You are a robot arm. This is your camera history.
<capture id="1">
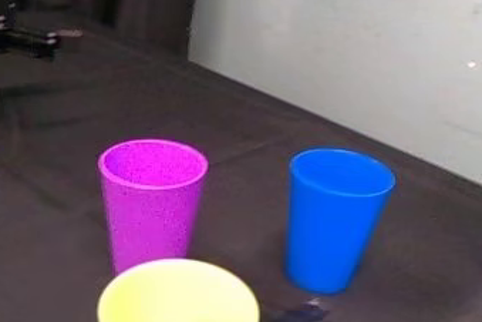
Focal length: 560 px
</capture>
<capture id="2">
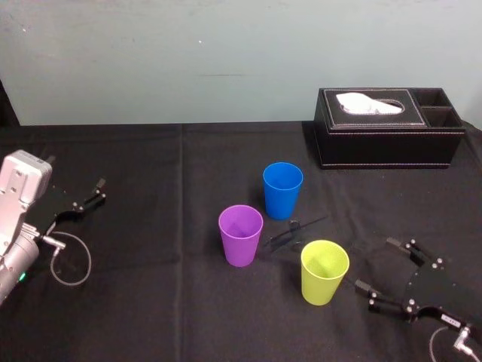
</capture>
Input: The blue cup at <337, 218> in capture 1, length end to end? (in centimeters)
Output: About 9.6 centimeters, I think.
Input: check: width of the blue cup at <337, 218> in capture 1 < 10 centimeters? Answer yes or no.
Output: yes
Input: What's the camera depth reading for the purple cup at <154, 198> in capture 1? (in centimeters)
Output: Maybe 31.4 centimeters.
